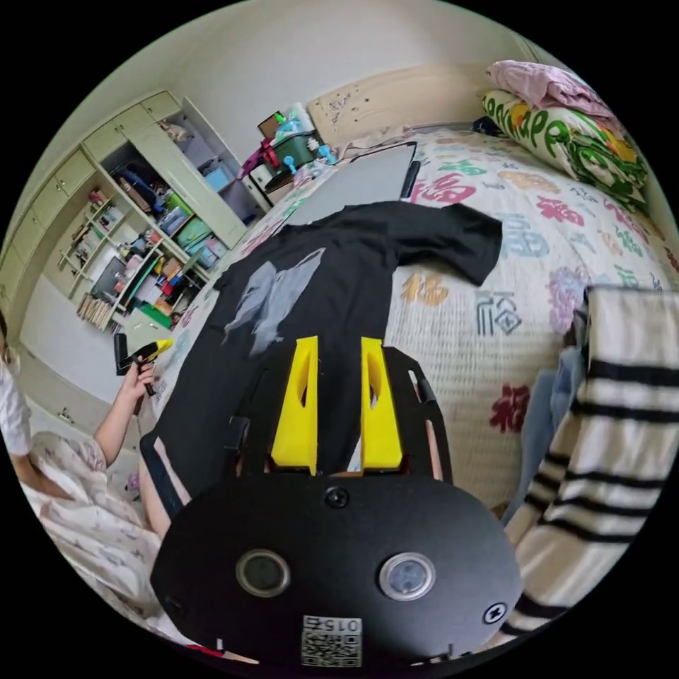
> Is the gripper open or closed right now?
The gripper is open.
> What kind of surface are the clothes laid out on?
A bed with a patterned cover
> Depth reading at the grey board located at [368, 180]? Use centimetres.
73.8 centimetres
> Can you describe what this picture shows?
A gripper with yellow fingers is held over a black T-shirt spread on a bed, with striped fabric to the right, shelves in the background and a person at the left holding a yellow and black device.
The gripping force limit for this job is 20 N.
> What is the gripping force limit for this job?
The gripping force limit is 20 N.
